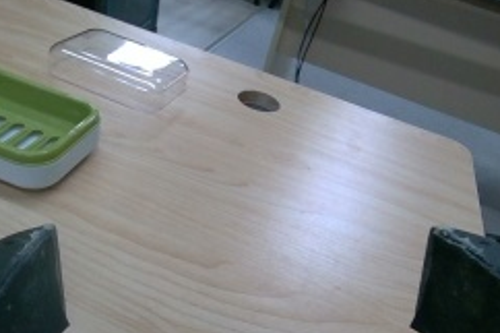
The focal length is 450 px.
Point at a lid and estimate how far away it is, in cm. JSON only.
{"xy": [102, 63], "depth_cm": 44.2}
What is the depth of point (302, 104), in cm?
52.1
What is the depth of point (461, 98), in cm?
135.8
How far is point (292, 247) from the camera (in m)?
0.335
